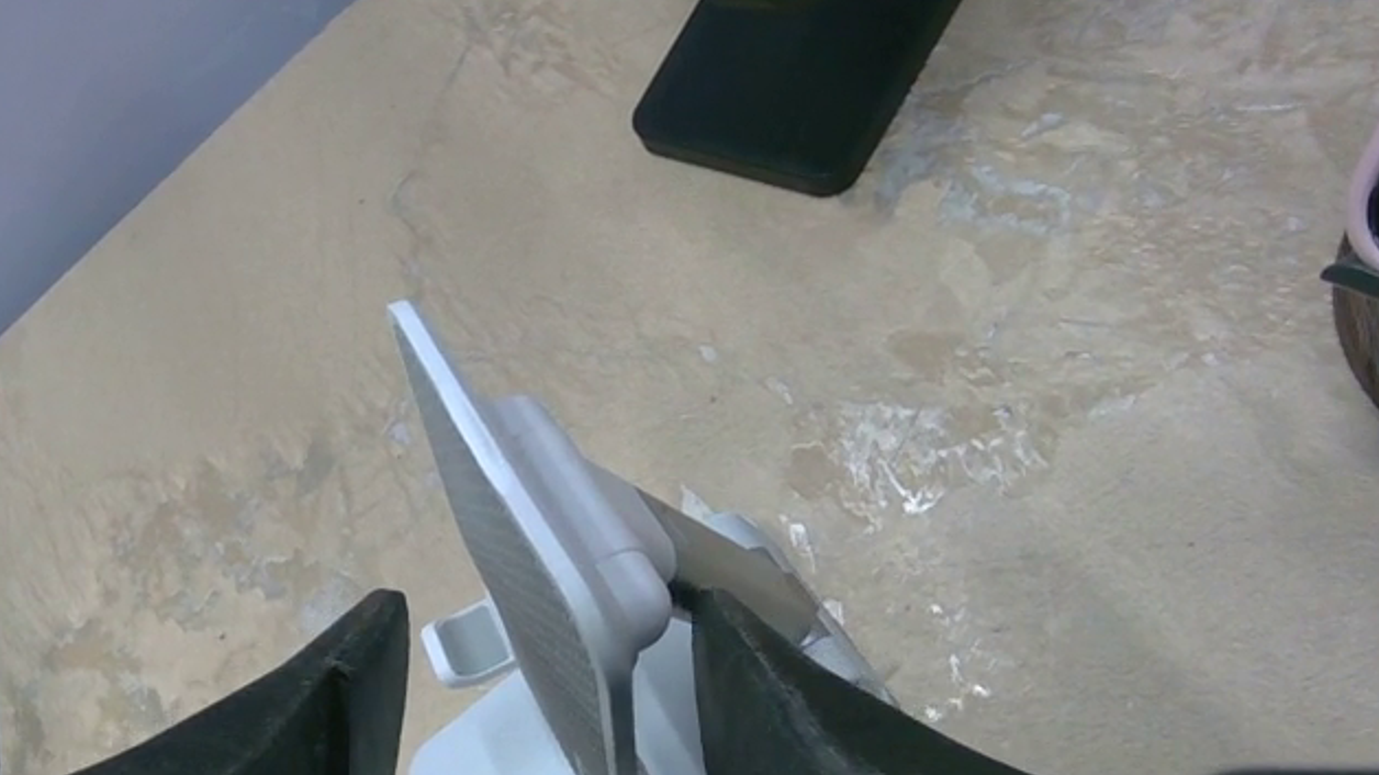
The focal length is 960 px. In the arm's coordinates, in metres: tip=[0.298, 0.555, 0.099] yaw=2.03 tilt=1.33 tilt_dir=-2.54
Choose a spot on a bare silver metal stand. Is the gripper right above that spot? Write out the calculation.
Bare silver metal stand: pixel (534, 563)
Spot straight below the gripper: (729, 700)
Error right in the image ≈ 0.019 m (measured parallel to the ground, though from here the point appears left of the landing spot)
Error up in the image ≈ -0.007 m (measured parallel to the ground, though from here the point appears above the landing spot)
Image right, in the arm's axes = (cos(yaw), sin(yaw)) = (cos(2.03), sin(2.03)) = (-0.443, 0.896)
Image up, in the arm's axes = (-sin(yaw), cos(yaw)) = (-0.896, -0.443)
Move = error right × image right + error up × image up = 0.019 × (-0.443, 0.896) + (-0.007) × (-0.896, -0.443) = (-0.002, 0.020) m
Goal = tip + move = (0.298, 0.555) + (-0.002, 0.020) = (0.296, 0.575) m
Distance to move = √((-0.002)² + 0.020²) = 0.02010 m
Lined up (within 0.02 m)? 0.02010 ≥ 0.02, so no
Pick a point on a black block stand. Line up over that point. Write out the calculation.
Black block stand: pixel (809, 80)
Spot straight below the gripper: (729, 700)
Error right in the image ≈ 0.038 m
Error up in the image ≈ 0.156 m
Image right, in the arm's axes = (cos(yaw), sin(yaw)) = (cos(2.03), sin(2.03)) = (-0.443, 0.896)
Image up, in the arm's axes = (-sin(yaw), cos(yaw)) = (-0.896, -0.443)
Move = error right × image right + error up × image up = 0.038 × (-0.443, 0.896) + 0.156 × (-0.896, -0.443) = (-0.157, -0.035) m
Goal = tip + move = (0.298, 0.555) + (-0.157, -0.035) = (0.141, 0.520) m
Distance to move = √((-0.157)² + (-0.035)²) = 0.161 m
Lined up before the move (within 0.02 m)? 0.161 ≥ 0.02, so no
